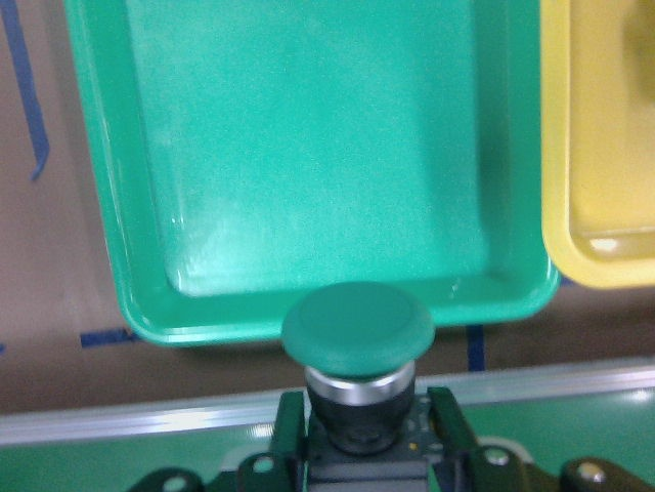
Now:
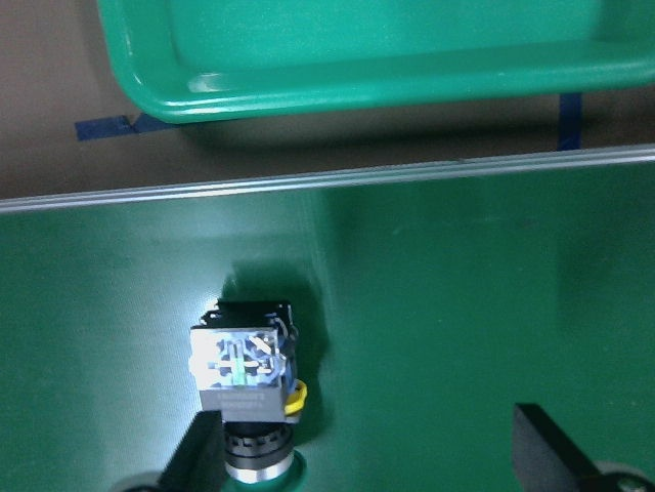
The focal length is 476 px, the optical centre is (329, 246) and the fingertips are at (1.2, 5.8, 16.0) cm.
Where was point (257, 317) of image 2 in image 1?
out of view
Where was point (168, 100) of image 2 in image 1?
[165, 330]
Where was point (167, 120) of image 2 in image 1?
[165, 345]
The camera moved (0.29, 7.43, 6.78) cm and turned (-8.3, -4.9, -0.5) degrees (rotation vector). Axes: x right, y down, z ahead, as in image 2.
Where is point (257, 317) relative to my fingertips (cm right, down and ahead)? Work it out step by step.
Same point in image 1: out of view, so can't triangulate
Depth by eye ≈ 18.5 cm
Right of the camera = (x - centre x) * depth / focal length = (257 - 329) * 18.5 / 476 = -2.8 cm
Down from the camera = (y - centre y) * depth / focal length = (317 - 246) * 18.5 / 476 = 2.8 cm
From the fingertips = (right, down, depth) - fingertips = (-2.8, 2.8, 18.5) - (1.2, 5.8, 16.0) = (-4.0, -3.0, 2.5) cm
Between the fingers? no
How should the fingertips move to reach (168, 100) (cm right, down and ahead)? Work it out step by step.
Same point in image 1: (165, 330)
Lens distortion: small
Corrected for the turn = (165, 330) rotated by (8.3, 4.9, 0.5) degrees = (211, 258)
Parallax in y = 258 - 100 = 158 px
Pixels from centre = 258 - 246 = 12 px
Depth = (focal length * move down - pixels from centre * move ahead) / parallax = (476 * 7.43 - 12 * 6.78) / 158 = (3536.68 - 81.36) / 158 = 3455.32 / 158 = 21.9 cm
Right of the camera = (x - centre x) * depth / focal length = (168 - 329) * 21.9 / 476 = -7.4 cm
Down from the camera = (y - centre y) * depth / focal length = (100 - 246) * 21.9 / 476 = -6.7 cm
From the fingertips = (right, down, depth) - fingertips = (-7.4, -6.7, 21.9) - (1.2, 5.8, 16.0) = (-8.6, -12.5, 5.9) cm
Between the fingers? no
